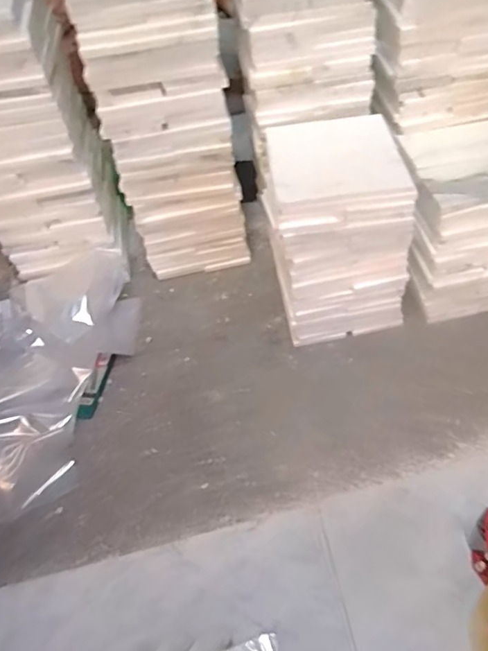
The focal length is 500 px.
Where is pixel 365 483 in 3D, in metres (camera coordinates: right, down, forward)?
(0.138, 0.177, 0.560)

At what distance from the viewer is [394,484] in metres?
0.554

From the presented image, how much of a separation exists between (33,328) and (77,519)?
29.3 centimetres

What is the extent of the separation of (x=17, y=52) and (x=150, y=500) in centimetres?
51.3

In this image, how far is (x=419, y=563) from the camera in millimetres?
498

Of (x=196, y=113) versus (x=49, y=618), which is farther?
(x=196, y=113)

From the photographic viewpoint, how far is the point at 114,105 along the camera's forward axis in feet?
1.941

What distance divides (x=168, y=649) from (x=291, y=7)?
0.662 meters

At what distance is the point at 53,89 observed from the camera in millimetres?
588

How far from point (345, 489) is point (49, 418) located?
0.379 m

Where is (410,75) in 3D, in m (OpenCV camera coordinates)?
(0.214, -0.320, 0.608)

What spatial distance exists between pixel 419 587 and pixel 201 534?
8.99 inches

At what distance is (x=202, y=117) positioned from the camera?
619 mm

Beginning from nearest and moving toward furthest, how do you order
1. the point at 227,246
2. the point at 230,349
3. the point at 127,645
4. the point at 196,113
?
1. the point at 127,645
2. the point at 196,113
3. the point at 230,349
4. the point at 227,246

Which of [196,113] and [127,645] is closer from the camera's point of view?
[127,645]

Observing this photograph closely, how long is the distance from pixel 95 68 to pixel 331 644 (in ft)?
2.088

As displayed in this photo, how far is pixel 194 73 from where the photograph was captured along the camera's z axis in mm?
576

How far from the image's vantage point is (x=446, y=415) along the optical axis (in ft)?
1.976

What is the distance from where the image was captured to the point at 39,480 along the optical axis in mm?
613

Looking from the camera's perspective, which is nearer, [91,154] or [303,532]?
[303,532]

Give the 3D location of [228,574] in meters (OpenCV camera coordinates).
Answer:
(-0.014, 0.250, 0.519)

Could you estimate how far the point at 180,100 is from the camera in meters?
0.599

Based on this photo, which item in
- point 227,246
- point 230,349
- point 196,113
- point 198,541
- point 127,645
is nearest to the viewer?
point 127,645
